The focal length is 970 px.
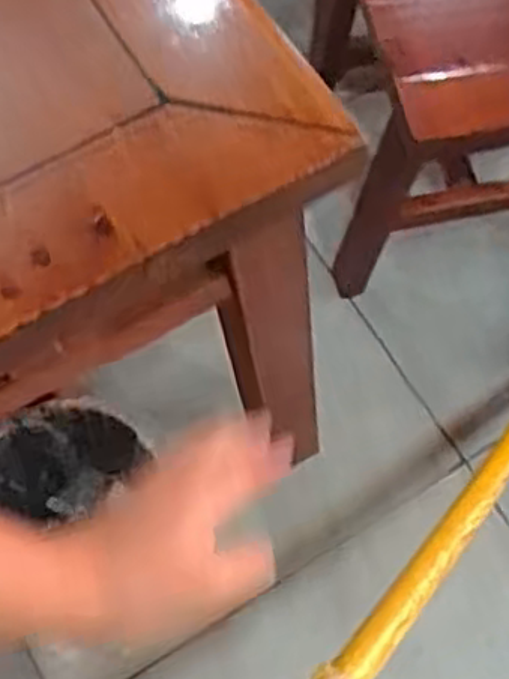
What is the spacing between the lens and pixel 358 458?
4.496 feet

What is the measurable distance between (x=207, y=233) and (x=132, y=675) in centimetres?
77.1

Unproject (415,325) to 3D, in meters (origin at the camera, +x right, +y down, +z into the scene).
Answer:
(0.239, -0.022, 1.415)

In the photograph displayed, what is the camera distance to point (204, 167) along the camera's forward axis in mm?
652

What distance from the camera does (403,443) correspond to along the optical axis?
1.356 metres

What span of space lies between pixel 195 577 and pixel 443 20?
780 mm

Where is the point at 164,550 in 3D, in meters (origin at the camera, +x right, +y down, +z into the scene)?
(-0.042, 0.101, 0.477)

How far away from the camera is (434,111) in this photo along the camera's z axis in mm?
1035

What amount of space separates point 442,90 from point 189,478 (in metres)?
0.672

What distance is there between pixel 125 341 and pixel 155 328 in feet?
0.086

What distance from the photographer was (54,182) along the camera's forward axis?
64.7 cm

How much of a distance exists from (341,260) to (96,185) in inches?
29.68

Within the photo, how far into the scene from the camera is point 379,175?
1237 mm

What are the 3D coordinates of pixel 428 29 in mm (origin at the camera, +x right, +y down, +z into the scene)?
(194, -346, 1053)

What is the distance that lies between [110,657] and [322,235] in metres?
0.612

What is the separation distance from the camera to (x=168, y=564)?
477 millimetres

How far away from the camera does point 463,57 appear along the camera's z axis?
1.041 metres

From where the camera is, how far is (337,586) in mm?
1233
